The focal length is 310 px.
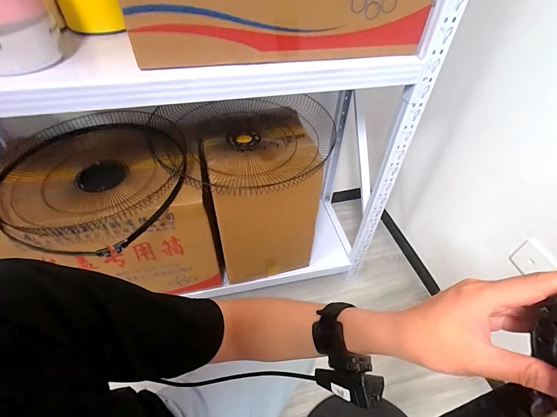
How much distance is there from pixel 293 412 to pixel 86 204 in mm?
877

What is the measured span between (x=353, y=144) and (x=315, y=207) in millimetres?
582

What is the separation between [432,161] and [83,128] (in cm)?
125.4

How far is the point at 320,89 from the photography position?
0.64 meters

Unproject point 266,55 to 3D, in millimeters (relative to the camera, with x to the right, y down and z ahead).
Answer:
(-24, -299, 599)

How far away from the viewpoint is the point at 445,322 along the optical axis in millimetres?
230

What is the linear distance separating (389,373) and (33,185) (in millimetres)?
1273

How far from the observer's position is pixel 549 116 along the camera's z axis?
958 millimetres

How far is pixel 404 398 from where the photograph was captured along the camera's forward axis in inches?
41.14

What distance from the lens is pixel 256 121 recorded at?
0.94 m

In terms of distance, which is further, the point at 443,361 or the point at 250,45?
the point at 250,45

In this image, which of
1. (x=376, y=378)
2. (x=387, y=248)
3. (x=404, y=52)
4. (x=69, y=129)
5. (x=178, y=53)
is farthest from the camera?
(x=387, y=248)

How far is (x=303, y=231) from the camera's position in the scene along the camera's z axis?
1.00 m

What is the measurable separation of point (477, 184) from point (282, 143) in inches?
30.61

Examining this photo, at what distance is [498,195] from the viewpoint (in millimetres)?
1108

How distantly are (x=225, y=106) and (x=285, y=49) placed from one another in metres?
0.43

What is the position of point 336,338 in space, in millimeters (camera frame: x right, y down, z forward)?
(59, 132, 312)

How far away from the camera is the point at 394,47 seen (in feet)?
2.11

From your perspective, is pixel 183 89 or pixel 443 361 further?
pixel 183 89

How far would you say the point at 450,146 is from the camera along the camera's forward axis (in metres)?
1.12

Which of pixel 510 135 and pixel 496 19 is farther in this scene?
pixel 510 135

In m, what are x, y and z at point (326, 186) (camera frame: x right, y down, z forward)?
(0.215, -0.100, 1.388)

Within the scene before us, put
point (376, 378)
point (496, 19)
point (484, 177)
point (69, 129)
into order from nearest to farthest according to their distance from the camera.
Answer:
1. point (376, 378)
2. point (496, 19)
3. point (69, 129)
4. point (484, 177)
